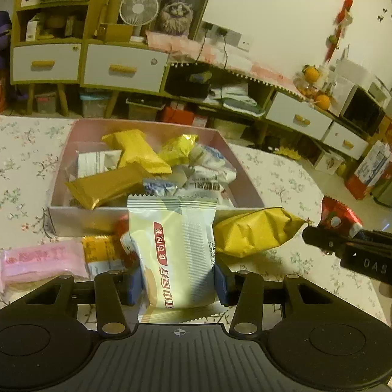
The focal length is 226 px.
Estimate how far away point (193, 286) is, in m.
0.133
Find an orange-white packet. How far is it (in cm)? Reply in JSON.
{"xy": [102, 250], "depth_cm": 21.4}
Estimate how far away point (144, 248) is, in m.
0.135
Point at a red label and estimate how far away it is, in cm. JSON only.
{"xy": [160, 244], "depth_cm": 13.8}
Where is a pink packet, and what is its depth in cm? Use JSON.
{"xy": [41, 262], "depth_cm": 17.2}
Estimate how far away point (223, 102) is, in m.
1.001
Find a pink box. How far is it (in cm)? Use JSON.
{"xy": [96, 218], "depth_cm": 21.3}
